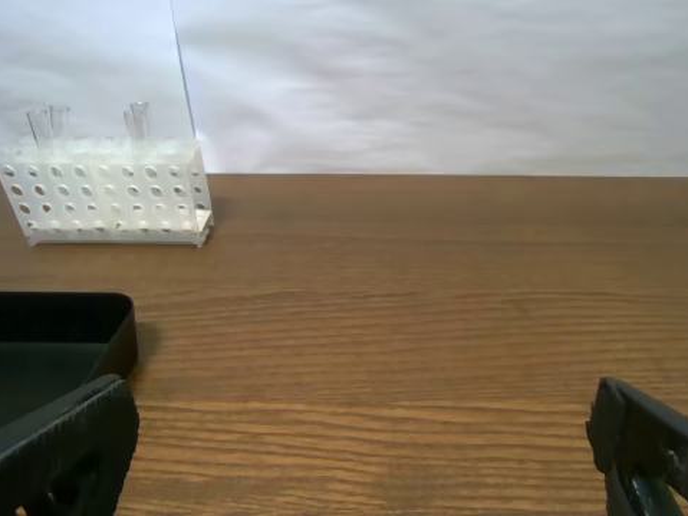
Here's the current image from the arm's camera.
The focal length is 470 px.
How far to go forward till I'm level with the black tray @ (5, 349)?
194mm.
For the next grasp on the black tray @ (5, 349), shift left or shift right?
Left.
